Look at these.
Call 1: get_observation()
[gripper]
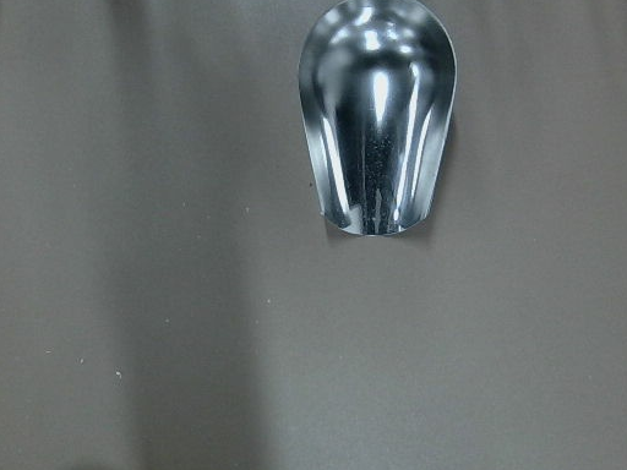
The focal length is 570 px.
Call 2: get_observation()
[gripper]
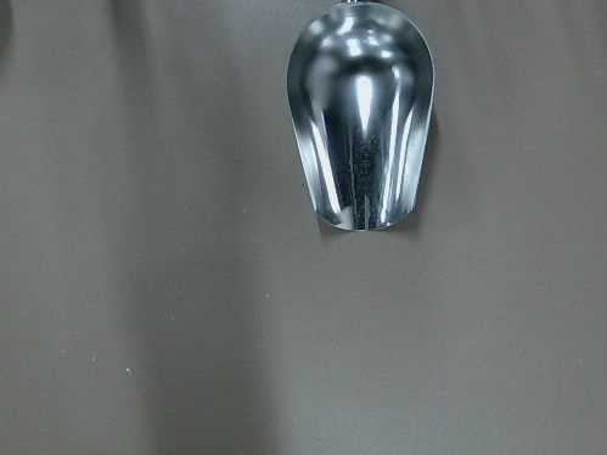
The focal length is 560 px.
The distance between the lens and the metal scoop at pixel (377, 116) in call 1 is 351 millimetres.
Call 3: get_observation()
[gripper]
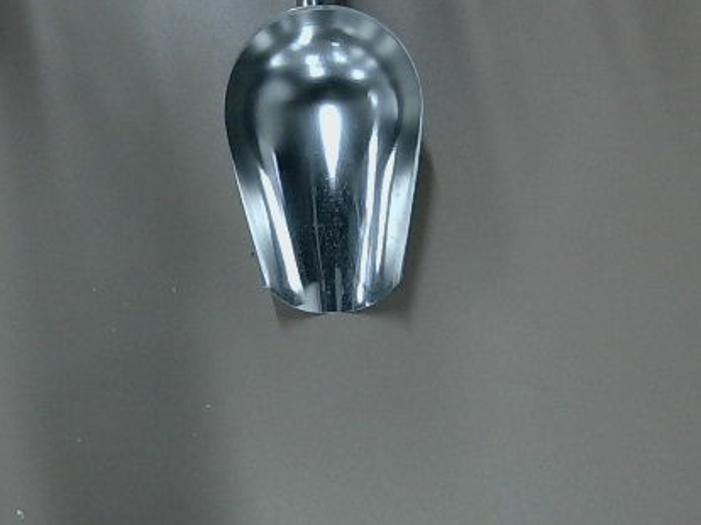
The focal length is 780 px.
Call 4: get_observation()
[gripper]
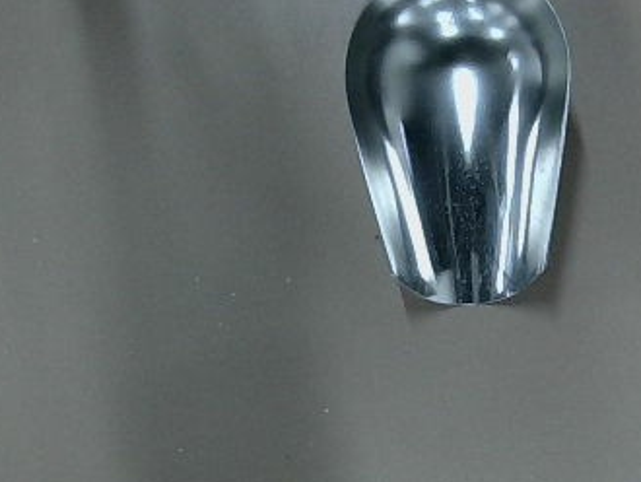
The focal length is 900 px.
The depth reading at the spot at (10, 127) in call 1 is 398 millimetres.
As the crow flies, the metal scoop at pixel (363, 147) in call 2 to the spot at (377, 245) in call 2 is 70 millimetres.
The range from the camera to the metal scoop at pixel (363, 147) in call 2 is 375 millimetres.
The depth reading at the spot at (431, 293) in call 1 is 377 millimetres.
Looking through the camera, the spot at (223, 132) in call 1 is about 388 millimetres away.
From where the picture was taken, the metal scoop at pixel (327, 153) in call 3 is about 385 millimetres away.
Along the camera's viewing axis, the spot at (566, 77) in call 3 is 424 millimetres out.
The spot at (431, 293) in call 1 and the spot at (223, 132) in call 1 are 178 millimetres apart.
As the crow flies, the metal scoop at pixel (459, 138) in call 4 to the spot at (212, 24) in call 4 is 142 millimetres.
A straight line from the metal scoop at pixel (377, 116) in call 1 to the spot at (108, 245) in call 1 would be 202 millimetres long.
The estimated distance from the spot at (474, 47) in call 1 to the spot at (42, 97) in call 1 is 298 millimetres.
